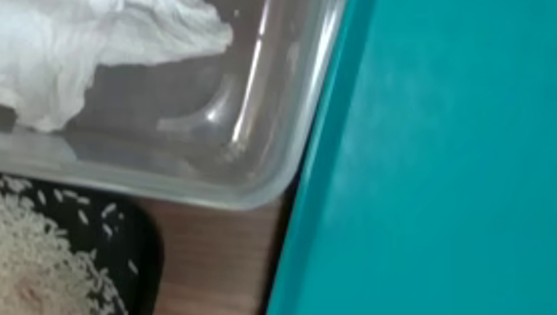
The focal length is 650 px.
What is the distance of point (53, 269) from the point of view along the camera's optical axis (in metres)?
0.30

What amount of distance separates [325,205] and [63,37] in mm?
142

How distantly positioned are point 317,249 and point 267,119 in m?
0.07

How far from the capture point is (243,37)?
0.30 m

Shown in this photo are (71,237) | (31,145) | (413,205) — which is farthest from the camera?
(413,205)

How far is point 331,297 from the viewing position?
1.048ft

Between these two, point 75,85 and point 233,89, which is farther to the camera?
point 233,89

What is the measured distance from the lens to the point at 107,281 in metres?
0.30

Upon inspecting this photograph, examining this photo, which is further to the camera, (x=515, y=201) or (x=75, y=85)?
(x=515, y=201)

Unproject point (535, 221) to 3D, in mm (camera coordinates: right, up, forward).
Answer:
(126, -32, 331)

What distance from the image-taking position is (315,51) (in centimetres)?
20.5

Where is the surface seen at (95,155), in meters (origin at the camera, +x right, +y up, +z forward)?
(-0.075, 0.001, 0.262)

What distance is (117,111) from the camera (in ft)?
0.97

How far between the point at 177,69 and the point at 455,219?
152mm

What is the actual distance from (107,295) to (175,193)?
121 millimetres

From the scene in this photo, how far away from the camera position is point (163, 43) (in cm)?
28.1

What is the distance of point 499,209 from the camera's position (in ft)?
1.07

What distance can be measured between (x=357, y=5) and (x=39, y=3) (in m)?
0.14

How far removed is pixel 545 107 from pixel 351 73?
9.7 cm

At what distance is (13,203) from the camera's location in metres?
0.29

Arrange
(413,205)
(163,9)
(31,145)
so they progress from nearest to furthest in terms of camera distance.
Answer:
(31,145), (163,9), (413,205)

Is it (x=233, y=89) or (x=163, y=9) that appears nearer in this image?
(x=163, y=9)

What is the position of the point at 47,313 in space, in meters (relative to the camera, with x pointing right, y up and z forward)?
(-0.111, -0.074, 0.298)
